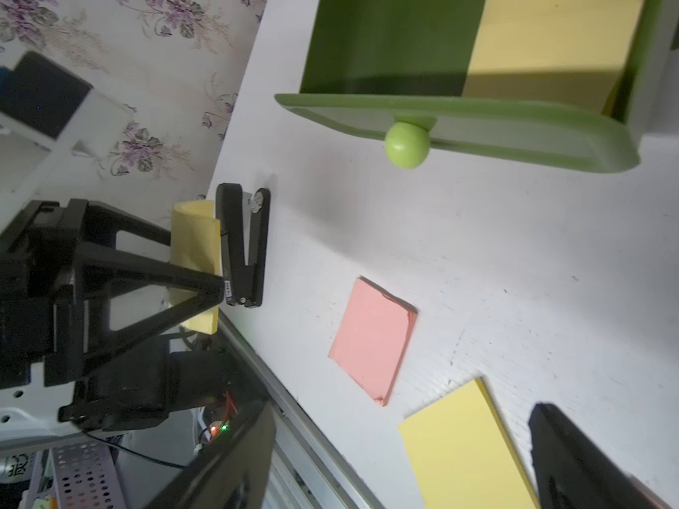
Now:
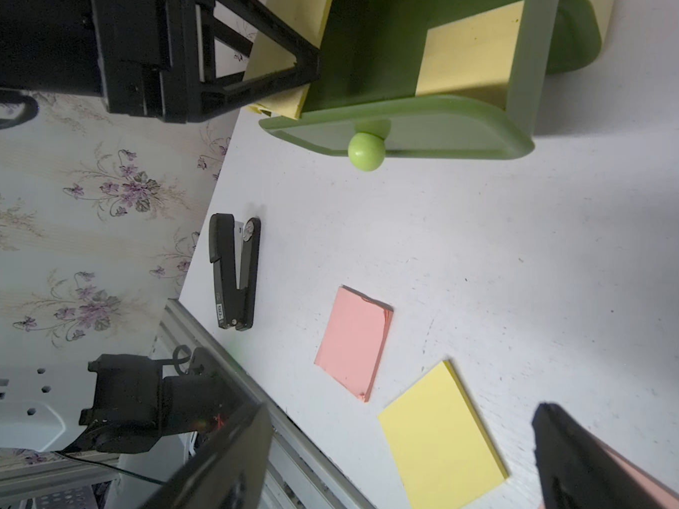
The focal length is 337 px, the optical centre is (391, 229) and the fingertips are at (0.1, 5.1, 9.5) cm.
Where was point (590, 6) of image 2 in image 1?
out of view
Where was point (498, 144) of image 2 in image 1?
[588, 152]
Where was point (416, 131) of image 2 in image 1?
[474, 128]
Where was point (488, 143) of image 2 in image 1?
[571, 150]
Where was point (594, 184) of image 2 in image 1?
out of view
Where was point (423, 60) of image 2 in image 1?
[480, 29]
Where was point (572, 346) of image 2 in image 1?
[633, 387]
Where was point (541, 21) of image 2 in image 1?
out of view
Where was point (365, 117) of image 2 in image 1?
[411, 109]
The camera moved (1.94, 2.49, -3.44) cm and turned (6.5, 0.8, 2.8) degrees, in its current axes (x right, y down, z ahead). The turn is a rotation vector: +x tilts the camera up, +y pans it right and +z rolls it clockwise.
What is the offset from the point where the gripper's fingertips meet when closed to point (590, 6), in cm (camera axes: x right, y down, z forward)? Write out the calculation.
Same point in image 1: out of view, so can't triangulate
Estimated depth ≈ 19.2 cm
Right of the camera ≈ 11.4 cm
Down from the camera ≈ -11.9 cm
Offset = (right, down, depth) - fingertips = (11.4, -11.9, 19.2) - (0.1, 5.1, 9.5) = (11.3, -17.0, 9.7) cm
Between the fingers? no
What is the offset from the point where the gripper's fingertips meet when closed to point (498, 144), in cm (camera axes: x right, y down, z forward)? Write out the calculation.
Same point in image 1: (588, 152)
Lens distortion: small
Corrected for the turn = (588, 152) rotated by (-6.5, -0.8, -2.8) degrees = (575, 183)
Shift in x = 575 - 498 = 77 px
Pixels from centre = 575 - 391 = 184 px
Depth = (focal length × move right - pixels from centre × move ahead) / shift = (337 × 1.94 - 184 × (-3.44)) / 77 = (653.78 - (-632.96)) / 77 = 1286.74 / 77 = 16.7 cm
Right of the camera ≈ 5.4 cm
Down from the camera ≈ -4.0 cm
Offset = (right, down, depth) - fingertips = (5.4, -4.0, 16.7) - (0.1, 5.1, 9.5) = (5.3, -9.1, 7.2) cm
Between the fingers? no
